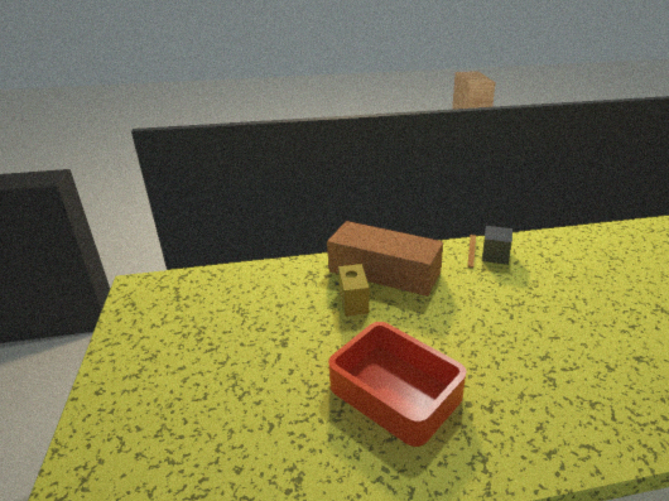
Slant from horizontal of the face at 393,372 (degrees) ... 0 degrees
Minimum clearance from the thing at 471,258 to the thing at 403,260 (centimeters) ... 5.0 cm
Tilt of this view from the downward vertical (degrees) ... 57 degrees
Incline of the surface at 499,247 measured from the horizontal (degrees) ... 89 degrees
